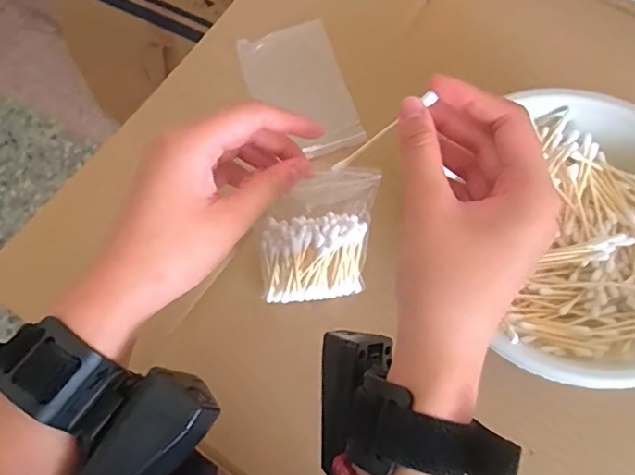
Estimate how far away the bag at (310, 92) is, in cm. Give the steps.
Edges: (275, 31), (323, 155)
Physical size ≈ 11.7 cm
Apparent size = √((323 - 275)² + (155 - 31)²) = 133 px
Focal length ≈ 520 px
Depth = focal length · physical size / apparent size = 520 · 11.7 / 133 = 45.7 cm
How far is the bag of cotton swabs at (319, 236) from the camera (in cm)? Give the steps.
Edges: (321, 170), (321, 300)
Physical size ≈ 8.1 cm
Apparent size = 300 - 170 = 130 px
Depth = focal length · physical size / apparent size = 520 · 8.1 / 130 = 32.4 cm
